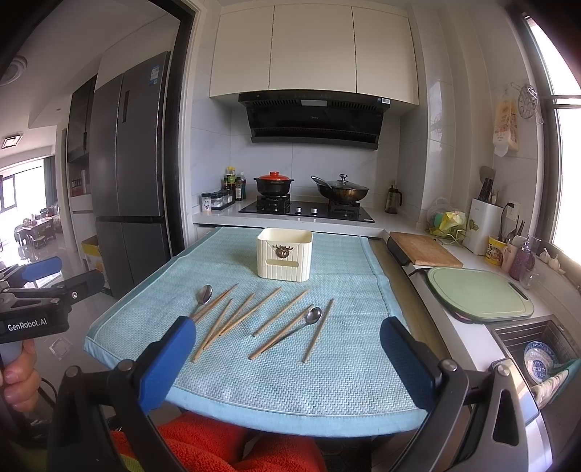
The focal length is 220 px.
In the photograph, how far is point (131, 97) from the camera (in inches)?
34.91

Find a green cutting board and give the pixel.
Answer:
(479, 293)

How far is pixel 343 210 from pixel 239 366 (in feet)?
3.595

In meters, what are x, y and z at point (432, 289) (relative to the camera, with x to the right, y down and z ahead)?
(0.391, 0.103, 0.505)

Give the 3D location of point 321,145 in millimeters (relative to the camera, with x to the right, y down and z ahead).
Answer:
(249, -760, 1465)

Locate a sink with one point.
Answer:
(513, 339)

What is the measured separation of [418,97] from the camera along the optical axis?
90.3cm

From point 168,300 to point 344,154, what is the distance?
4.731ft

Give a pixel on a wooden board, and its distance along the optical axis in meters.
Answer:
(423, 249), 0.740 meters

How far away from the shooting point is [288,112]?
1.232 metres

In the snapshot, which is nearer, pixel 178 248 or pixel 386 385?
pixel 386 385

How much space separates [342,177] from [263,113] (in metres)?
0.666

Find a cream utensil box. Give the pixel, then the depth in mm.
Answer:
[285, 259], 651 mm

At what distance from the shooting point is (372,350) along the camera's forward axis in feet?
1.353

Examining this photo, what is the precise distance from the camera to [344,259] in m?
0.836

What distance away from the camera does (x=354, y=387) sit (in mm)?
327

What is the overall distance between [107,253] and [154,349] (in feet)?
6.273

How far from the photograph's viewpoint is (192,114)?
3.202 feet

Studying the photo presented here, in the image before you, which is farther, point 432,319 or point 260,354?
point 432,319

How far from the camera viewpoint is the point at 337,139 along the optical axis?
52.92 inches

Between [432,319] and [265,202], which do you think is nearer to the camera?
[432,319]
